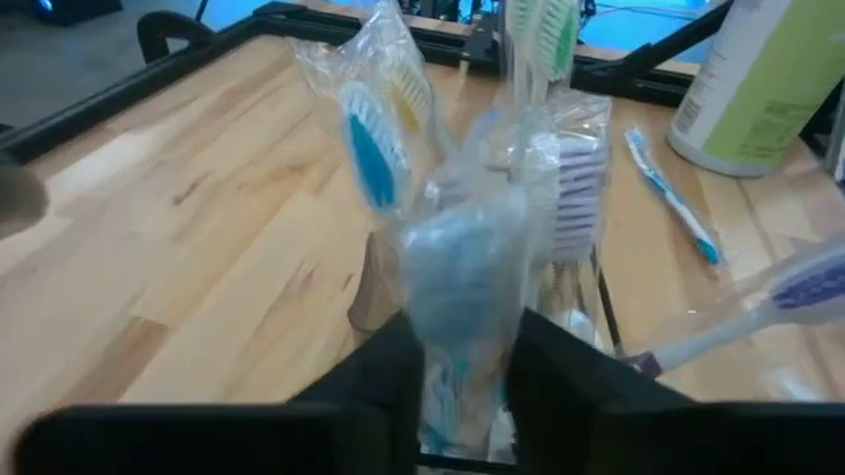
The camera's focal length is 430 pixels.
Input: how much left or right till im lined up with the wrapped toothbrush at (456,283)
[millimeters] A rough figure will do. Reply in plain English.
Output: The horizontal offset in the image from the tool tip to the wrapped toothbrush at (456,283) is 4 millimeters to the left.
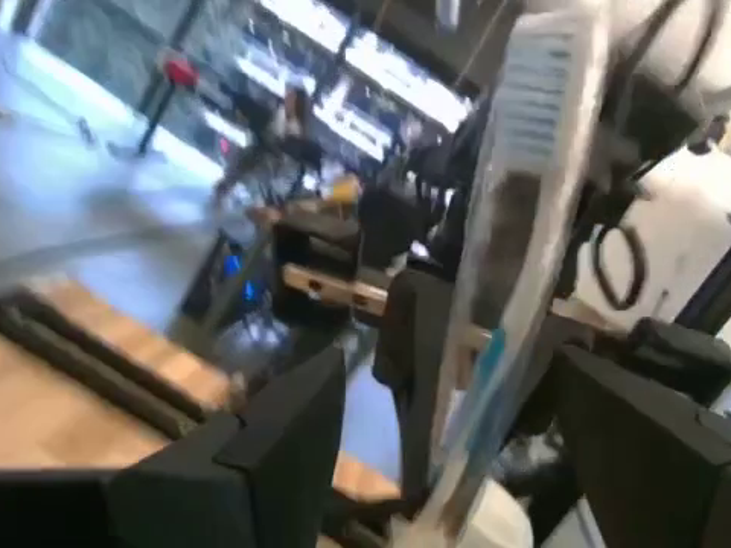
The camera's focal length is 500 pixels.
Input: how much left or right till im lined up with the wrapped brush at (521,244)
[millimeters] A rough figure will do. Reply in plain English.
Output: The horizontal offset in the image from the tool tip to the wrapped brush at (521,244) is 13 millimeters to the right.
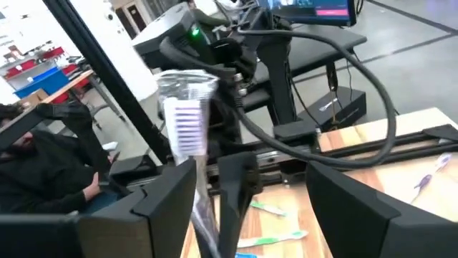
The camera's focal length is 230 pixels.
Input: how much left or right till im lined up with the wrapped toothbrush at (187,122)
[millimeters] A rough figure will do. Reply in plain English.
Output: The horizontal offset in the image from the tool tip to the wrapped toothbrush at (187,122) is 30 millimeters to the left.
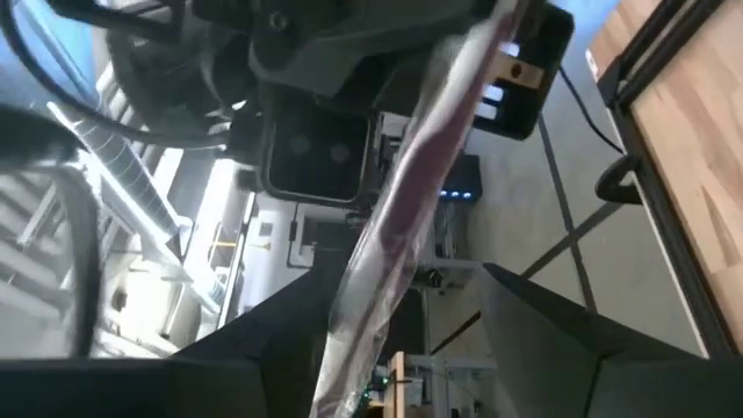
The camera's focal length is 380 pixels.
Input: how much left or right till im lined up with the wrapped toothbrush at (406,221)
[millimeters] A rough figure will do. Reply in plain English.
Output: The horizontal offset in the image from the tool tip to the wrapped toothbrush at (406,221) is 3 millimeters to the left.
